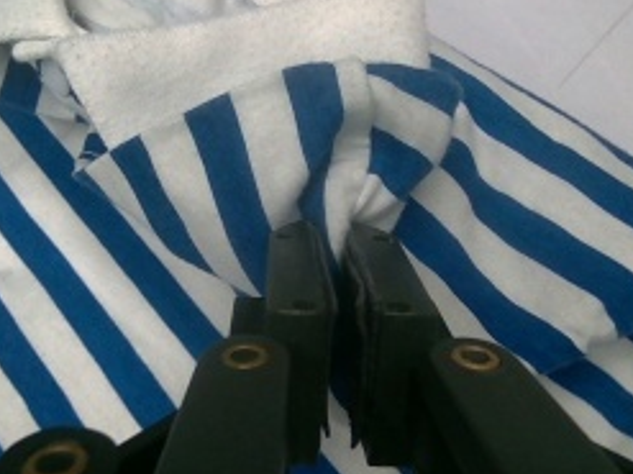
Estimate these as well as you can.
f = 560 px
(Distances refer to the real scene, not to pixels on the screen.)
From the spot at (257,124) to the spot at (149,398) it is 7 cm.
As the crow flies, the spot at (577,301) to the spot at (57,188) is 14 cm.
The estimated distance from the spot at (511,293) to the spot at (213,311) is 7 cm.
The estimated depth of the spot at (577,301) from the camera is 13 cm.
